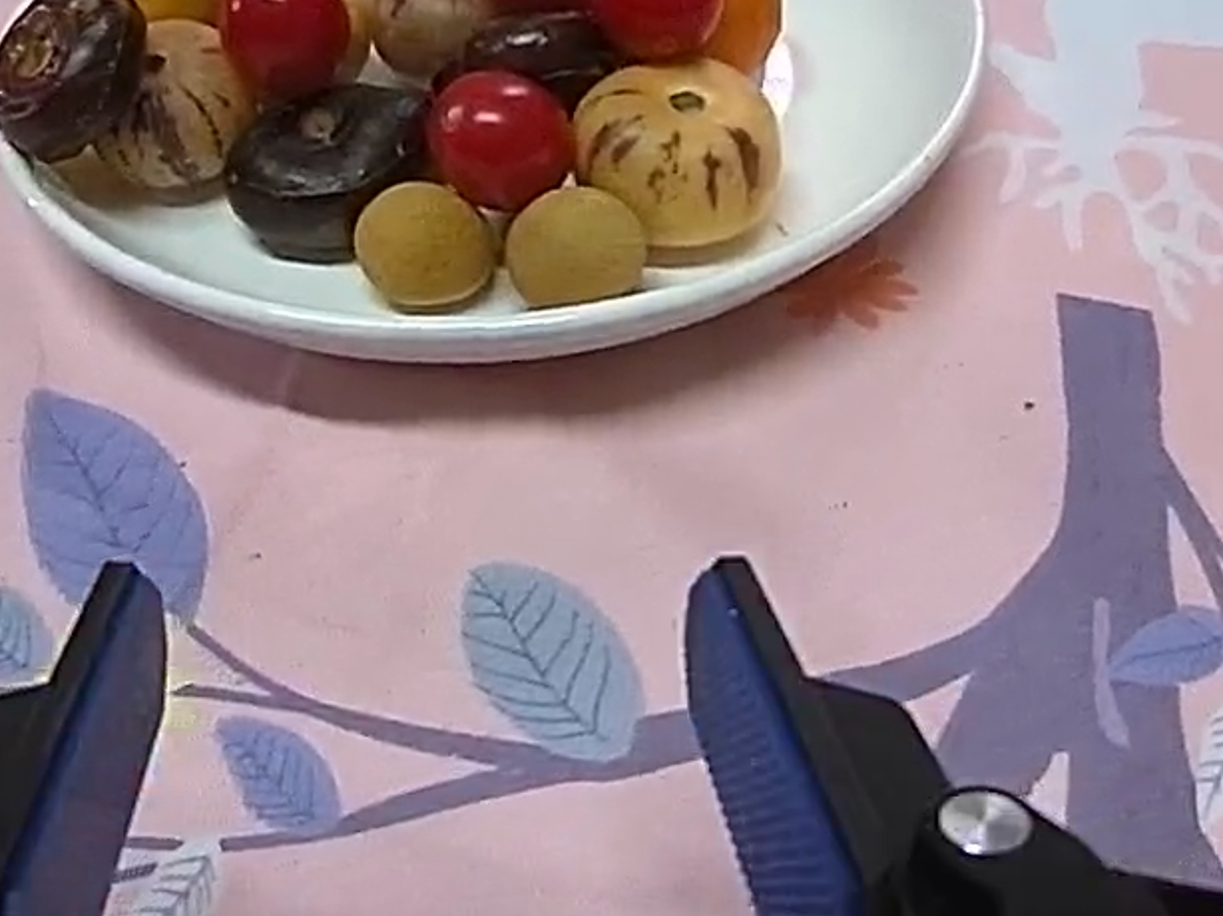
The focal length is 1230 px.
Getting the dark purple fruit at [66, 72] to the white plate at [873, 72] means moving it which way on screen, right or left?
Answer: right
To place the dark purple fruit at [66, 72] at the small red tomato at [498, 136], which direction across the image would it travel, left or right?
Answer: right
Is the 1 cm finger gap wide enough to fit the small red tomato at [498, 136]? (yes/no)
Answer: no
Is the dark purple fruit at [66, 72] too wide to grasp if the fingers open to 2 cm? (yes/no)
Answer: yes
